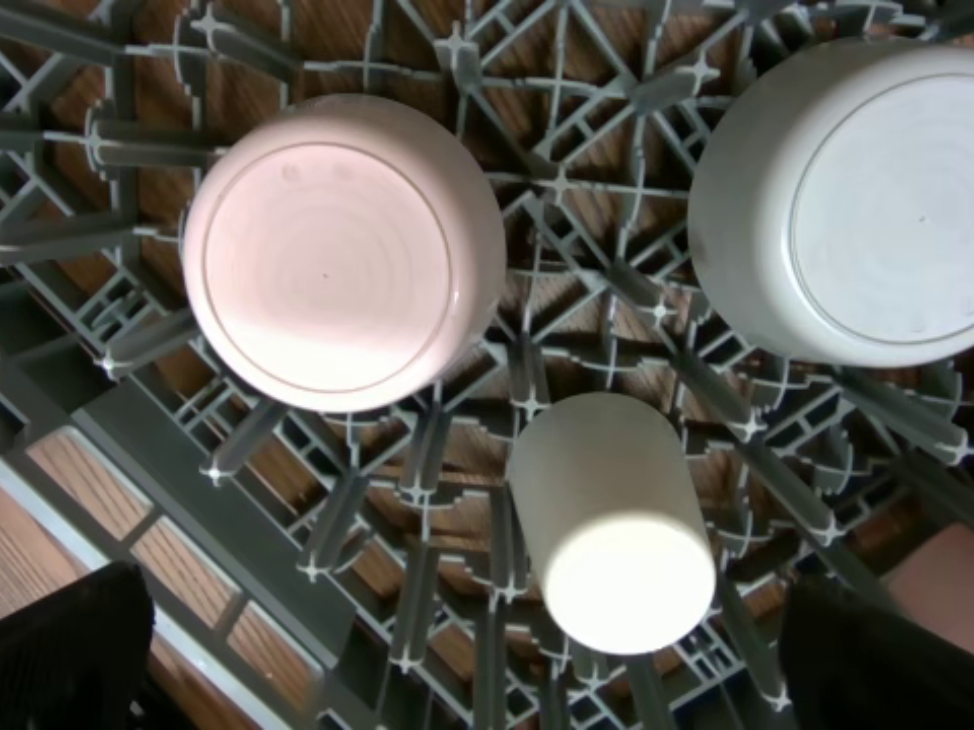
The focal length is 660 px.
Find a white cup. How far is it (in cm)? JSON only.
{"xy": [603, 495], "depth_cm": 21.6}
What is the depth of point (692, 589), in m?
0.21
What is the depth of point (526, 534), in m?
0.25
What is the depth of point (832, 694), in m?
0.08
